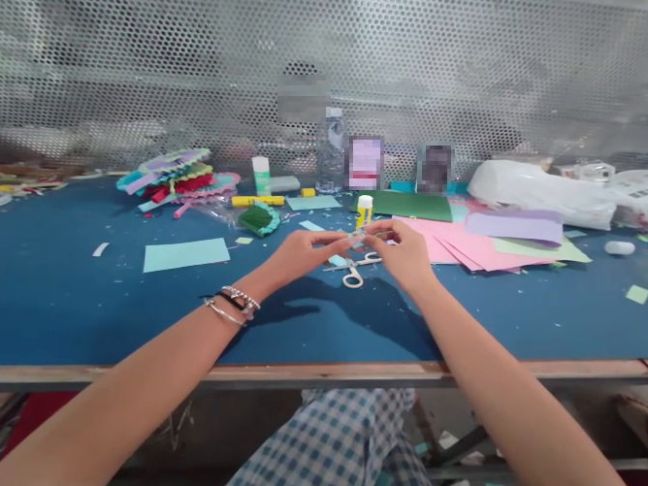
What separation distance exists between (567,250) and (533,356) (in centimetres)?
30.4

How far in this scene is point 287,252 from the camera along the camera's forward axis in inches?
13.76

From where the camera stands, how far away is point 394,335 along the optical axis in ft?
1.104

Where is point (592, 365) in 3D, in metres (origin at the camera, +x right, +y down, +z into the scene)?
(0.295, 0.179, 0.312)

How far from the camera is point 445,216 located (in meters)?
0.615

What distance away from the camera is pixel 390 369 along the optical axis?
0.305m

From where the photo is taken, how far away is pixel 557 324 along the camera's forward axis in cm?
36.1

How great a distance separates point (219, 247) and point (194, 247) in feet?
0.121

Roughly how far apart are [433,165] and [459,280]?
0.430 meters

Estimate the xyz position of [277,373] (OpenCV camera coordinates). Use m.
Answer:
(-0.044, 0.167, 0.306)

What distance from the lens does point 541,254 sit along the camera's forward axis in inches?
19.09

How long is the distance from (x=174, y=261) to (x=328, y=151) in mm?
449

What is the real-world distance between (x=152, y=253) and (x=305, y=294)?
246 mm

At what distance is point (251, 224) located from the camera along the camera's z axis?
0.545 m

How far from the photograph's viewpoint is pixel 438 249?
49.9cm

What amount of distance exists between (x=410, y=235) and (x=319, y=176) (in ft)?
1.436

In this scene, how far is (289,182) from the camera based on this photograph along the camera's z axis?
0.694 m

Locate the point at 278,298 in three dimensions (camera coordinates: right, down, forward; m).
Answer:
(-0.056, 0.094, 0.399)
